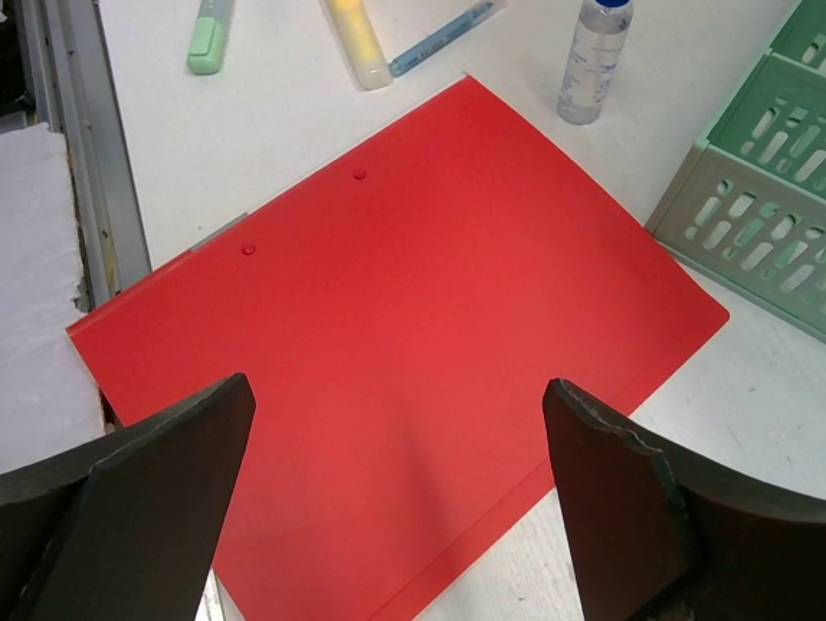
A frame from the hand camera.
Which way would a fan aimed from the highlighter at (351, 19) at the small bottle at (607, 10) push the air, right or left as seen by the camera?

right

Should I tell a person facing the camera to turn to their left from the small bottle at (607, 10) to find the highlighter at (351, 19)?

no

